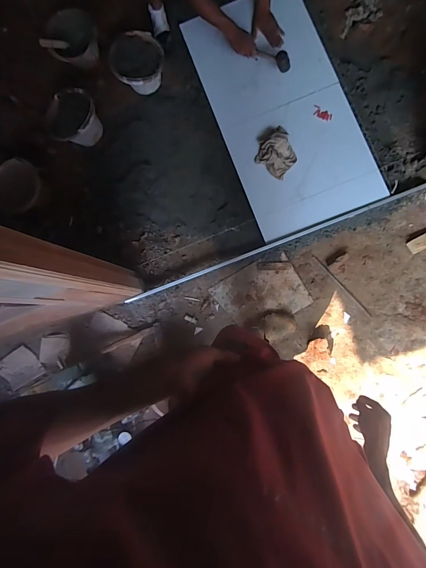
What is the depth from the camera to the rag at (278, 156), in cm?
144.9
